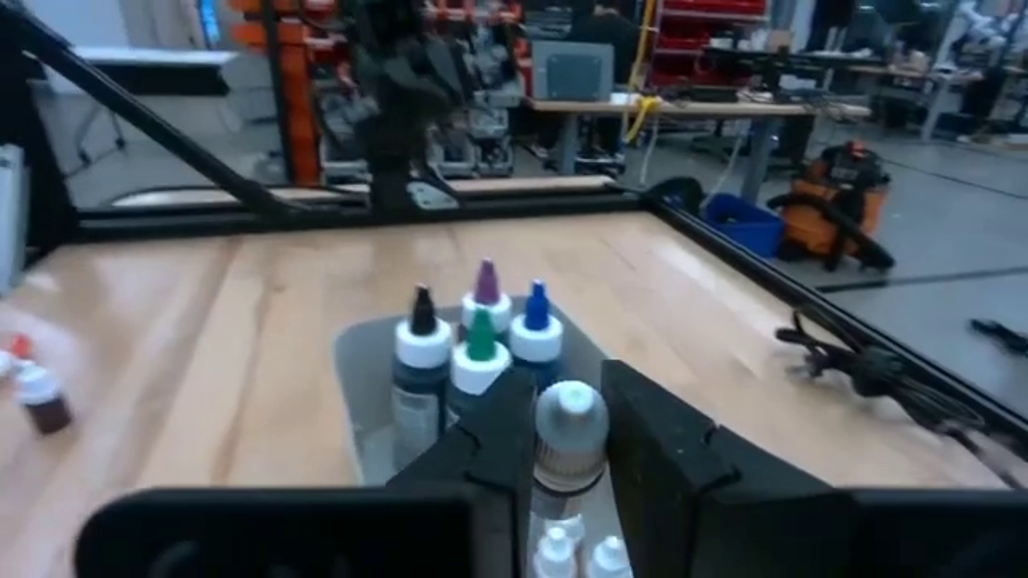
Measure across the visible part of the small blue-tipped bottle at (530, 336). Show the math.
Real span ≈ 2.7 cm
Opposite edges: (509, 336), (562, 336)
Span in the image = 562 - 509 = 53 px
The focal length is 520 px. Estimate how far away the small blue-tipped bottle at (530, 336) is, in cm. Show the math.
Distance = focal length · real span / span in the image = 520 · 2.7 / 53 = 26.5 cm
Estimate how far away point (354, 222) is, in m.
0.639
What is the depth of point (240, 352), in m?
0.405
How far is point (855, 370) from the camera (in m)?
0.371
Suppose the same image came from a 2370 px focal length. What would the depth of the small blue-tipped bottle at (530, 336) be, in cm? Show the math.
Distance = focal length · real span / span in the image = 2370 · 2.7 / 53 = 120.7 cm
